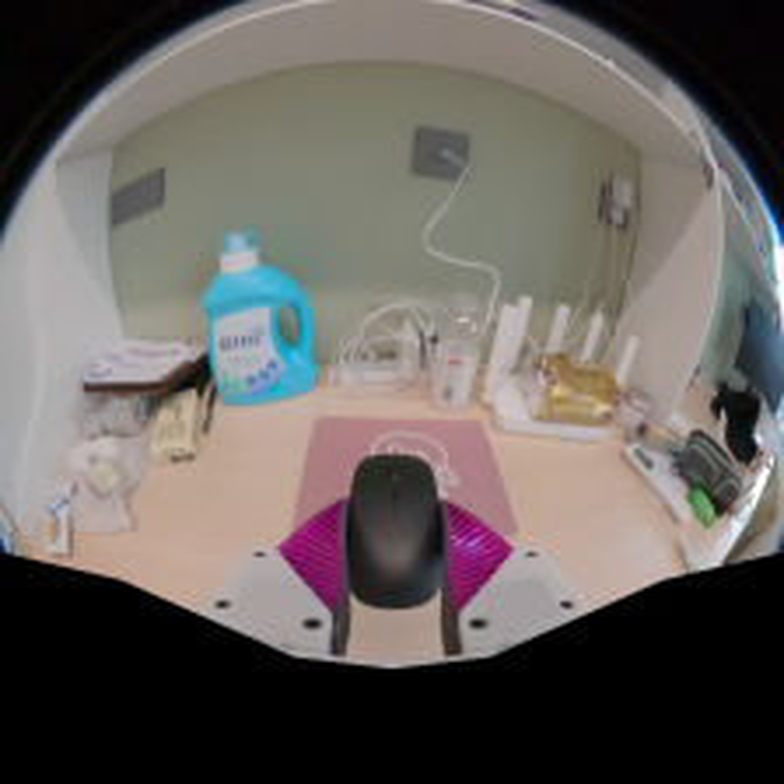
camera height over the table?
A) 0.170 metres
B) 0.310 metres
B
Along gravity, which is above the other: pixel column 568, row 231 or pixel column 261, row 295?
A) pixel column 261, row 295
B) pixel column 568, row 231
B
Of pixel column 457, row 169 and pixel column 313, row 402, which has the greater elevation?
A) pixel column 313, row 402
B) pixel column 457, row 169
B
